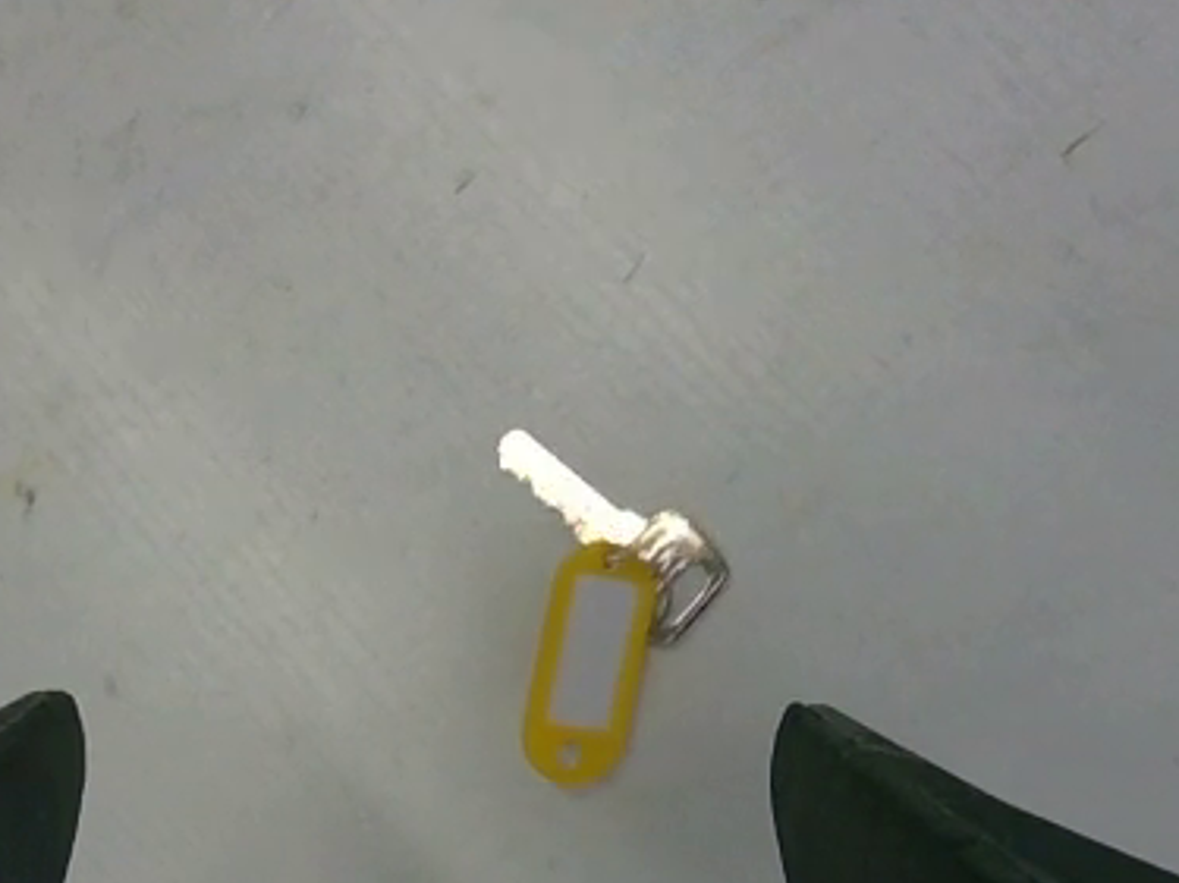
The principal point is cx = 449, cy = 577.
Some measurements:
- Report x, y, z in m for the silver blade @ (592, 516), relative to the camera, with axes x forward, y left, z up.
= (0.251, -0.029, 0.012)
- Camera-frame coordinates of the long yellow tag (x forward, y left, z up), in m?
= (0.242, -0.025, -0.025)
